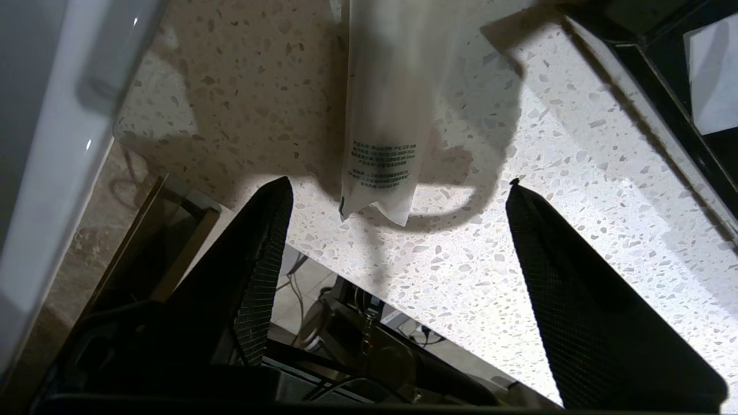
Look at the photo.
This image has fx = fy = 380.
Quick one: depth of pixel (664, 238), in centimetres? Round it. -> 18 cm
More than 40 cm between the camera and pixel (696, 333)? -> No
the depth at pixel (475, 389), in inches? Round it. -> 19 in
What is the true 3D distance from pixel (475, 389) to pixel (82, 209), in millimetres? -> 585 mm
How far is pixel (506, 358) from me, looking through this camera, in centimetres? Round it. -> 24 cm
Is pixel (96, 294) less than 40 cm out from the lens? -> No
